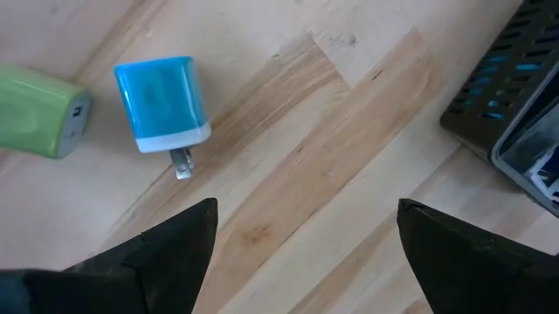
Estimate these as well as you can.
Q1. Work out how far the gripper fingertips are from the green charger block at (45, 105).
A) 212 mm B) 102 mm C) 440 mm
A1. B

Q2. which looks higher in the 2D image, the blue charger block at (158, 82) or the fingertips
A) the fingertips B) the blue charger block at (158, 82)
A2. B

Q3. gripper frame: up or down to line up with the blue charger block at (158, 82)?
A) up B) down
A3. A

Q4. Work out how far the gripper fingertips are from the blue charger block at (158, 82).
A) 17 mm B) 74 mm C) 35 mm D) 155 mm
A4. B

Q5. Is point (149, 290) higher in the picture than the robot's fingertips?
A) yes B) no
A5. B

